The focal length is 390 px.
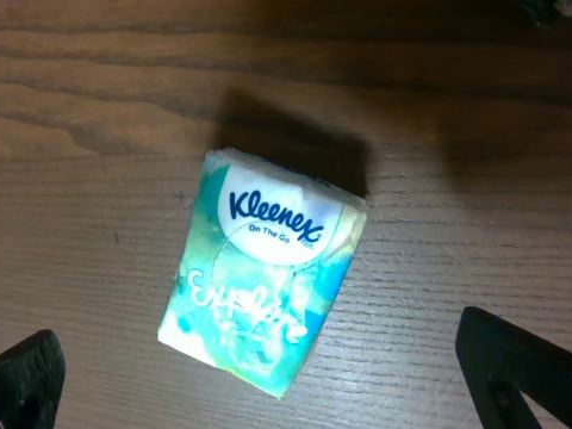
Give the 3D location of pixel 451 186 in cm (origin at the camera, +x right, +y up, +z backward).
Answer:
(5.3, 0.9, -13.1)

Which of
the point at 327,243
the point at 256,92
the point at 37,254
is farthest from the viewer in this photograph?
the point at 37,254

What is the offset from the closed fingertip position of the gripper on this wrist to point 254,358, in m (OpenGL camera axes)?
(-0.001, -0.012, -0.029)

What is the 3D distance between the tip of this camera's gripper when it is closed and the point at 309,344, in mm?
32

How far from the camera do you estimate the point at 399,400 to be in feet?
0.515

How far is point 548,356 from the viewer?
7.4 cm

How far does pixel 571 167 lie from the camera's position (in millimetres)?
123

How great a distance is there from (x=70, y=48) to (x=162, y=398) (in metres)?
0.162

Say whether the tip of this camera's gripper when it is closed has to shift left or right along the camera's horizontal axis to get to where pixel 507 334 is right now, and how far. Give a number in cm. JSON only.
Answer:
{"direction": "right", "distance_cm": 5.5}

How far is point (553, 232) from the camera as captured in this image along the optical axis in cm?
12.9

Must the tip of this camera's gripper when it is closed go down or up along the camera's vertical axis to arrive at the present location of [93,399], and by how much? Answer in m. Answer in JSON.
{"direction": "down", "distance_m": 0.063}

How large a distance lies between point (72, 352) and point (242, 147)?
14.1cm

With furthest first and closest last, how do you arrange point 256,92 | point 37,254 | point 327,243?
point 37,254 → point 256,92 → point 327,243

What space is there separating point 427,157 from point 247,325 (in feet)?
0.260

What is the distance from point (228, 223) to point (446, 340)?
0.302 feet

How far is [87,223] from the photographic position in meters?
0.163

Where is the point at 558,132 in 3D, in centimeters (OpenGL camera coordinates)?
(8.0, 2.4, -12.2)

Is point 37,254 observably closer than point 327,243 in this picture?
No

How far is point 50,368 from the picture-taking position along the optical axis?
8.4 centimetres

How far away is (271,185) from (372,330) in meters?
0.076

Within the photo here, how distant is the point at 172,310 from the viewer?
127 millimetres

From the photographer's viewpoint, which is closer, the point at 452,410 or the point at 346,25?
the point at 346,25

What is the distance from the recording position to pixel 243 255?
0.380ft

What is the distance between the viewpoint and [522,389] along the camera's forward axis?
0.255 feet

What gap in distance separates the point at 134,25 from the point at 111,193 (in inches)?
2.61

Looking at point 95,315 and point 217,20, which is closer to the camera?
point 217,20

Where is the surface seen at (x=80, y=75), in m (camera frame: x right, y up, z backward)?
(-0.081, 0.055, -0.144)
